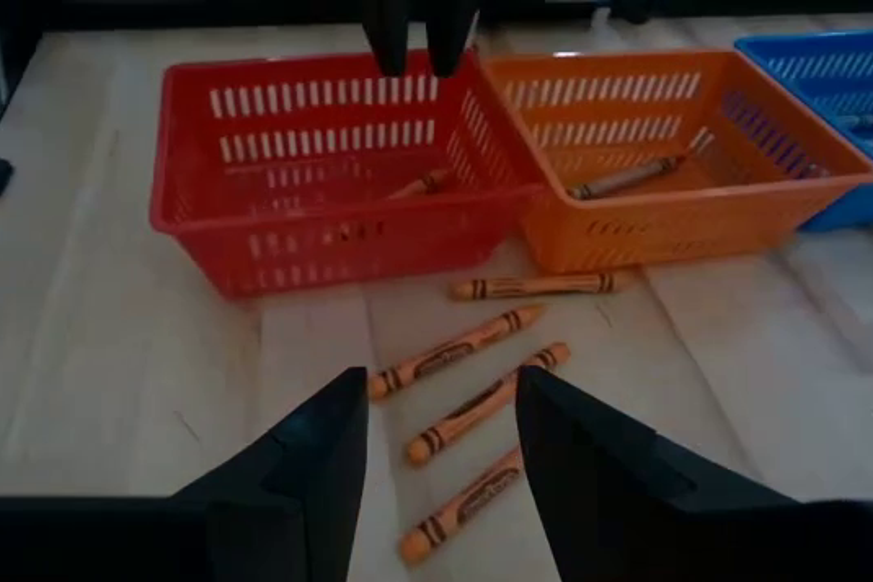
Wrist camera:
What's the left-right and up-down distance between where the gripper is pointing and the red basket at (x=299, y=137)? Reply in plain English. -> 6.2 cm to the left and 3.5 cm up, then it's aligned.
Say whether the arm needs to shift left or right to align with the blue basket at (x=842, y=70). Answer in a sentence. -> I'd say right.
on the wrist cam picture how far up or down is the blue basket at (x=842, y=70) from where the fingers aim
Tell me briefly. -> Estimate: 7.2 cm up.
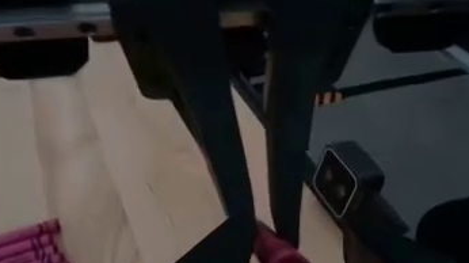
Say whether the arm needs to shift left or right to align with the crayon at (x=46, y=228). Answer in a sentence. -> I'd say left.
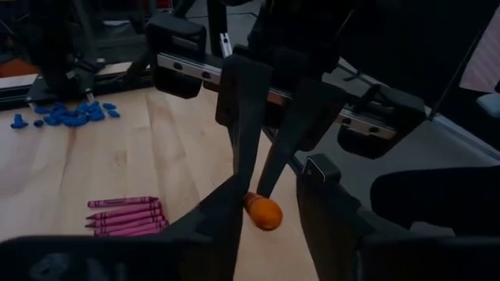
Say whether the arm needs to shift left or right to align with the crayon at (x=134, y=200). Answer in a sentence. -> I'd say left.
